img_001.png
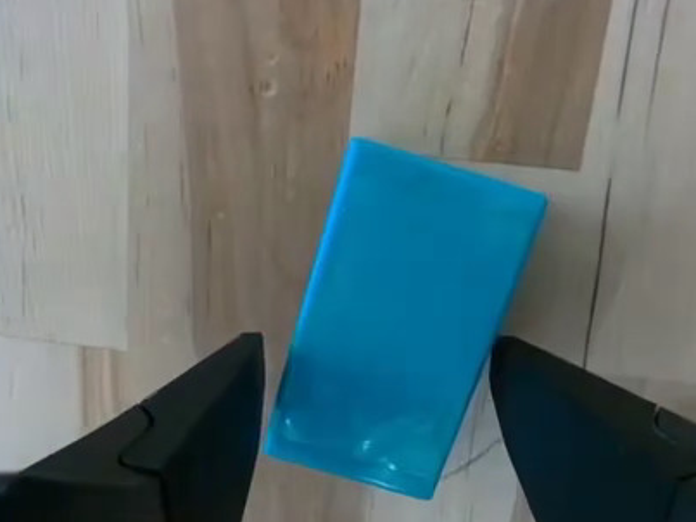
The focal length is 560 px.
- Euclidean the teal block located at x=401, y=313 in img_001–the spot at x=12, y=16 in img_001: 91 mm
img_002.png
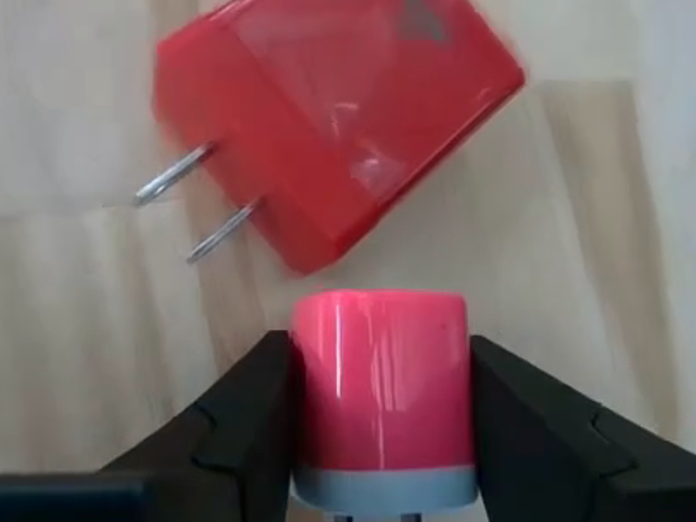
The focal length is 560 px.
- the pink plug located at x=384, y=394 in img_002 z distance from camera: 84 mm
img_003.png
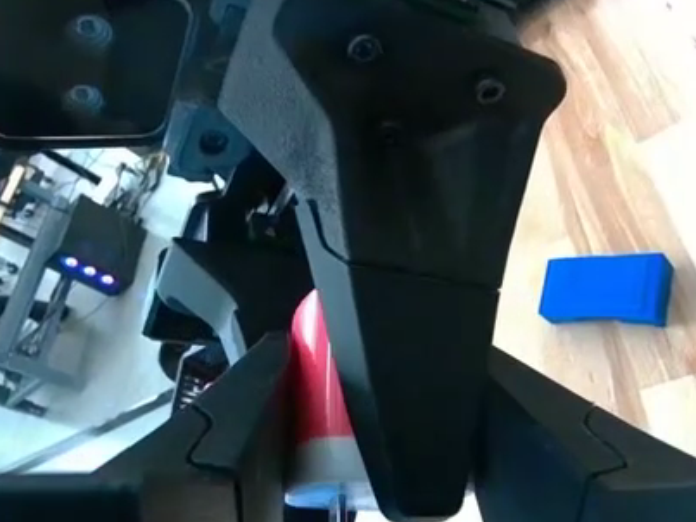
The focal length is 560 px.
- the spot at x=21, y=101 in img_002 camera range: 101 mm
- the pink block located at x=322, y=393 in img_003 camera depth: 87 mm
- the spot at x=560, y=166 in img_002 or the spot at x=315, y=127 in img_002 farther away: the spot at x=560, y=166 in img_002
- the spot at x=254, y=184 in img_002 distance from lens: 97 mm
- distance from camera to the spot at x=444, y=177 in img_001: 91 mm
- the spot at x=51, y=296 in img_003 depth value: 3566 mm
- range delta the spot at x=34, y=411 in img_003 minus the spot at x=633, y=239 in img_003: 3242 mm
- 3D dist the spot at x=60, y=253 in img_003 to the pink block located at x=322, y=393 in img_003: 3597 mm
